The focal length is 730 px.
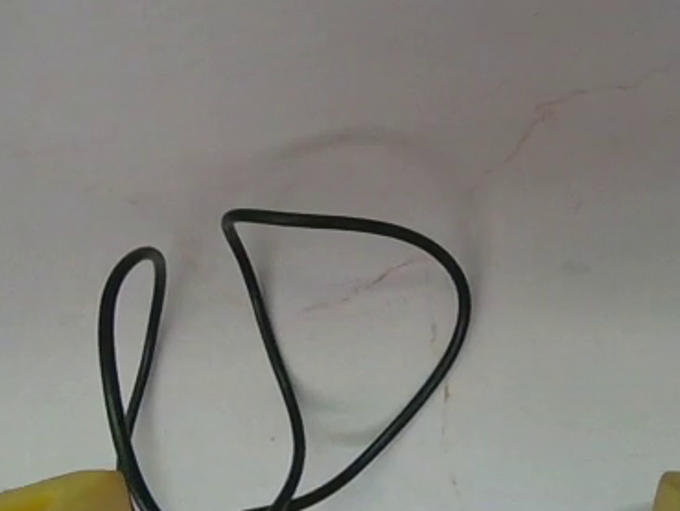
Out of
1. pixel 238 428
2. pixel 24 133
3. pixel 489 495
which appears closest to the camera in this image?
pixel 489 495

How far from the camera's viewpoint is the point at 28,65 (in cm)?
22.8

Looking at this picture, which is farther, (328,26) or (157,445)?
(157,445)

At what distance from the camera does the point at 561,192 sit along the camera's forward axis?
0.176m

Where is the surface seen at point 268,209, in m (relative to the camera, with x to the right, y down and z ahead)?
(-0.020, -0.013, 0.202)

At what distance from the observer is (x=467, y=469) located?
18.5cm

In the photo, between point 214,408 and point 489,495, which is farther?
point 214,408

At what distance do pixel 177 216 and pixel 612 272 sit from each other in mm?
120

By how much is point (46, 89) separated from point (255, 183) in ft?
0.251

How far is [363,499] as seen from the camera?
19.5 cm

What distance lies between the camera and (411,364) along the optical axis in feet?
0.621

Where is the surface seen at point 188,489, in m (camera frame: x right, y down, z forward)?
(-0.044, 0.068, 0.212)

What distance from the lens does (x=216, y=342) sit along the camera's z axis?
0.208 m

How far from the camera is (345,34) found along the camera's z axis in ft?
0.634

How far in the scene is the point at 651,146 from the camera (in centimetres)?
16.8

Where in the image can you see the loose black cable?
(461, 303)

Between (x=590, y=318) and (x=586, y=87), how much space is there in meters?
0.056

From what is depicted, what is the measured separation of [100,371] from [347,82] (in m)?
0.111
